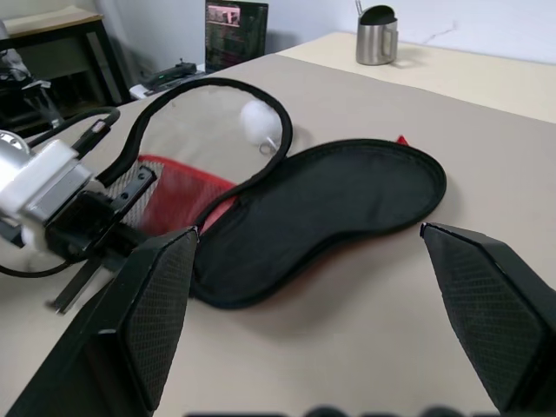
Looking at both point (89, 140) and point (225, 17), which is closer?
point (89, 140)

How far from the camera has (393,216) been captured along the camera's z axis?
298mm

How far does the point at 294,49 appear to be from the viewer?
772 millimetres

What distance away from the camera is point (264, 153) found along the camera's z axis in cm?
39.8

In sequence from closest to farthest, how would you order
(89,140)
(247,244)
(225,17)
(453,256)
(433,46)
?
(453,256), (89,140), (247,244), (433,46), (225,17)

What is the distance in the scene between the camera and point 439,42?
653mm

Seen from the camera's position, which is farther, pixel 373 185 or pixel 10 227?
pixel 373 185

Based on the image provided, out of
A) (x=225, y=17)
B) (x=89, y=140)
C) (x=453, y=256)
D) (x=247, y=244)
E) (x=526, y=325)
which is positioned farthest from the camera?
(x=225, y=17)

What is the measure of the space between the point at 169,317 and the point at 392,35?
2.141 feet

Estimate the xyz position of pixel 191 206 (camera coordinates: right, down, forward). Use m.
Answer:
(-0.081, -0.001, 0.322)

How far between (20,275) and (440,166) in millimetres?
409

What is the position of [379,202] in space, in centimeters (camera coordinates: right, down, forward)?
(9.4, -0.4, 31.5)

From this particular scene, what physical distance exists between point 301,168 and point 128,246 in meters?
0.197

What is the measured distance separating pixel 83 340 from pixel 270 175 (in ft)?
1.017

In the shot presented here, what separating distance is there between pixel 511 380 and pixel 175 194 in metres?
0.300

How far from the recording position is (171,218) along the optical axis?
31.3cm

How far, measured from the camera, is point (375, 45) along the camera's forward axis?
609mm

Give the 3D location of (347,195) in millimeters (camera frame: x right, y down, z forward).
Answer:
(68, -11, 329)

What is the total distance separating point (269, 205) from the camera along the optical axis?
0.328m

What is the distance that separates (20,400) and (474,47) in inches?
29.66

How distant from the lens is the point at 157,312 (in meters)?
0.072

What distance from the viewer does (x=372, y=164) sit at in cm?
36.1

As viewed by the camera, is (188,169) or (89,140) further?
(188,169)
